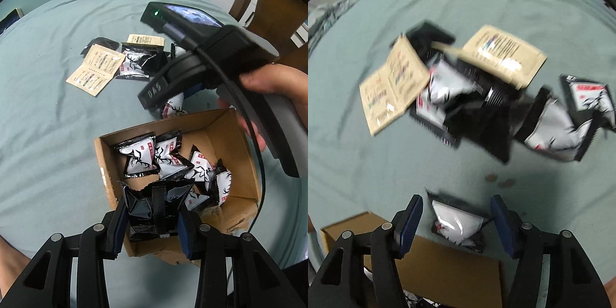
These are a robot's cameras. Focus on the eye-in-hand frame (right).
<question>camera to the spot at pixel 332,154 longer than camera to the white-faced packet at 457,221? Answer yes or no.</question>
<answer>yes</answer>
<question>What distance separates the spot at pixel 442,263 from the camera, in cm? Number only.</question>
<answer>10.0</answer>
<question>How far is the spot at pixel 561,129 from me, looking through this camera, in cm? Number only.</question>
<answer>8.6</answer>
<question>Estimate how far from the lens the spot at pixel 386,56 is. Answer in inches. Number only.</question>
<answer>5.8</answer>
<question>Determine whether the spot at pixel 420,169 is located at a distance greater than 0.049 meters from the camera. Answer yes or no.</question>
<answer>yes</answer>
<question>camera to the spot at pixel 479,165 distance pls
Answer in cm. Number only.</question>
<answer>10.8</answer>
